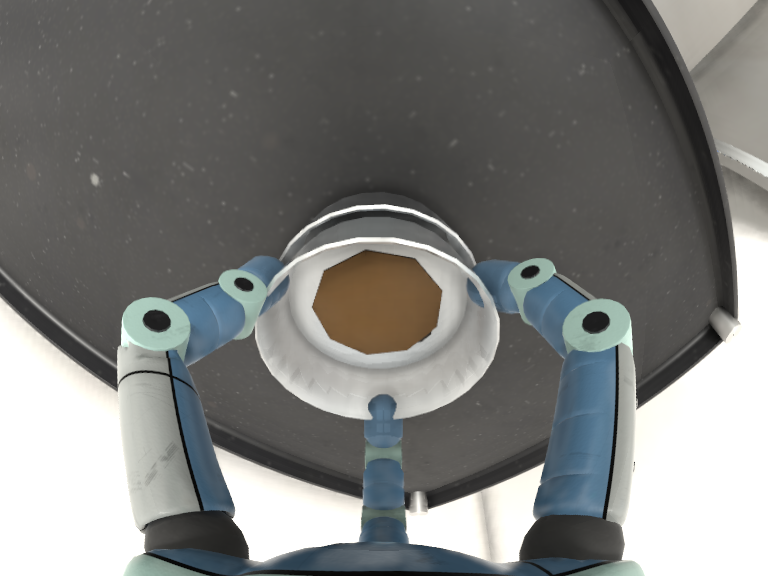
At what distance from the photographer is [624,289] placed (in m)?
0.190

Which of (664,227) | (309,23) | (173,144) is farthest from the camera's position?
(664,227)

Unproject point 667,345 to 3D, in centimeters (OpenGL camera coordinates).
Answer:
(26.3, -5.3, -22.9)

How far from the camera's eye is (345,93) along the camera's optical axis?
0.127m

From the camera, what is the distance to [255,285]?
0.328 ft

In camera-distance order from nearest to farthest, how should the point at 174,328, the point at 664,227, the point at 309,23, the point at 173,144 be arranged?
the point at 174,328 → the point at 309,23 → the point at 173,144 → the point at 664,227

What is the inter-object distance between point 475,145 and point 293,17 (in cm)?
10.0

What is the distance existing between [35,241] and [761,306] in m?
0.892

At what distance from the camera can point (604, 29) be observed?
0.328 feet

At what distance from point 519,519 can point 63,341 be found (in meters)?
0.694

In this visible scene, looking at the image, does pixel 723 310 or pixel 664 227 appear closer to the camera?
pixel 664 227

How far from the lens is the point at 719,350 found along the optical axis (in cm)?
33.1

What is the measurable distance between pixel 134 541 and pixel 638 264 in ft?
1.508

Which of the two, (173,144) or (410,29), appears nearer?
(410,29)

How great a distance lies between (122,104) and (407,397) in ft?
0.688

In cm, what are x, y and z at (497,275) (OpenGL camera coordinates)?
(3.8, 0.4, -10.8)

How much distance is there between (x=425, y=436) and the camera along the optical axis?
0.290m

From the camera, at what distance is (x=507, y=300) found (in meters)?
0.105

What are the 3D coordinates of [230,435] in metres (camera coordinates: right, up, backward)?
(-0.153, -0.147, -0.288)

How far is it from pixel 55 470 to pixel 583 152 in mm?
455

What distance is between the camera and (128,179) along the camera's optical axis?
5.63 inches

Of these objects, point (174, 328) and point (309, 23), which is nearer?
point (174, 328)

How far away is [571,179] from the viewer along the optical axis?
0.148 m
